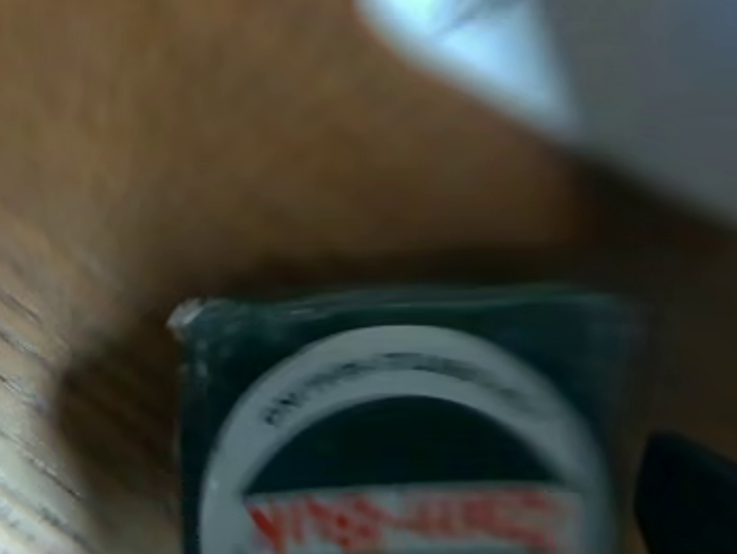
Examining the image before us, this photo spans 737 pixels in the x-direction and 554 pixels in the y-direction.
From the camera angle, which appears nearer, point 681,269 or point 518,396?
point 518,396

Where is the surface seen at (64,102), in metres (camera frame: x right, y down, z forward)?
(-0.052, -0.030, 0.111)

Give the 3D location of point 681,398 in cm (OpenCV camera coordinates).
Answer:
(5.4, 2.1, 12.9)

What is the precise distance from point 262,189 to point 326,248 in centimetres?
1.5

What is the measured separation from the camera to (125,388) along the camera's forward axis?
0.373 feet

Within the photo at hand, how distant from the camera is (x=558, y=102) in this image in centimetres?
12.5

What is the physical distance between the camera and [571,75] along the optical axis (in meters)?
0.12

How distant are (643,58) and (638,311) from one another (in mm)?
45

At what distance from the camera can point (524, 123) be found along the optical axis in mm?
124

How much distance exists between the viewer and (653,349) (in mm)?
128

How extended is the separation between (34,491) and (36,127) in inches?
2.47

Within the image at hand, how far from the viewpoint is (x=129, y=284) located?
11.4cm

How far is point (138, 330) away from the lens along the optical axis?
4.48 inches

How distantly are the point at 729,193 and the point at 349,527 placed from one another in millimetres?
90

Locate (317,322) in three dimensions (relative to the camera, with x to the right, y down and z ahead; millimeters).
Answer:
(-7, 6, 94)

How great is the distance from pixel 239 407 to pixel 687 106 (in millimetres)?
95

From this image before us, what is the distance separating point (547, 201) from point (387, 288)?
32 mm

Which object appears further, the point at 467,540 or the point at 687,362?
the point at 687,362

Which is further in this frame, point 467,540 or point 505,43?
point 505,43

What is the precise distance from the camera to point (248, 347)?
93mm

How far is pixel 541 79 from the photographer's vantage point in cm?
12.5
